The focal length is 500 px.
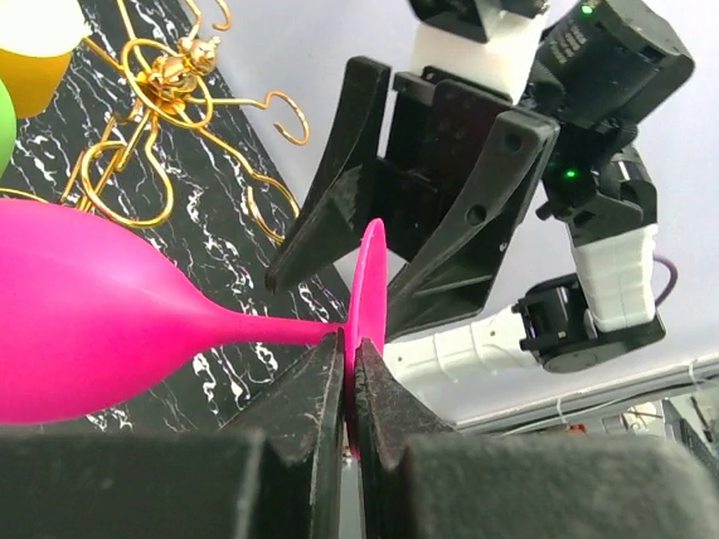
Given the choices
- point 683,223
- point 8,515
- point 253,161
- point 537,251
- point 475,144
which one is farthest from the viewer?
point 253,161

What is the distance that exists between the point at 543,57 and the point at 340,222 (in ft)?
0.46

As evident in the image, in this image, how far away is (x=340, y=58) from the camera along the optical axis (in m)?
0.83

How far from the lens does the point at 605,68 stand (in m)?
0.25

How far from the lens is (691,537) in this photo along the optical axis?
29 millimetres

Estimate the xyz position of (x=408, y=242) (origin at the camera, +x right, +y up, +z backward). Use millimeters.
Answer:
(27, 15, -272)

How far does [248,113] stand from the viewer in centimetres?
90.9

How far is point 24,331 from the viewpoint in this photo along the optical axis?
13.5 centimetres

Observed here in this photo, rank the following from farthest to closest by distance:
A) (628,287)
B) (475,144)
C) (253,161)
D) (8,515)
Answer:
(253,161) → (628,287) → (475,144) → (8,515)

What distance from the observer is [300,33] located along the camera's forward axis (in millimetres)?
854

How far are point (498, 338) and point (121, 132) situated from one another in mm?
551

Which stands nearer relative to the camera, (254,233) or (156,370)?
(156,370)

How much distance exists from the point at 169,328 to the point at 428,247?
0.367 feet

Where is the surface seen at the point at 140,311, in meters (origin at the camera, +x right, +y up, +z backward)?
(-0.066, -0.013, -0.147)

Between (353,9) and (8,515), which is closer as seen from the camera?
(8,515)

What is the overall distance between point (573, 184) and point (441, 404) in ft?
2.38

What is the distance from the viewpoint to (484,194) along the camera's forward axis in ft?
0.69

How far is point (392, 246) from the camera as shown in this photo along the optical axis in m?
0.28

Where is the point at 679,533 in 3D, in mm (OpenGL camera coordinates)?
(19, -16, -29)

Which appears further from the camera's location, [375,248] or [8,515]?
[375,248]

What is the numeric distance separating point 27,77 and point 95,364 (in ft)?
1.11

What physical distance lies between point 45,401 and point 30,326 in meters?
0.02

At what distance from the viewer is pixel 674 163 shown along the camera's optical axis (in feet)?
2.24
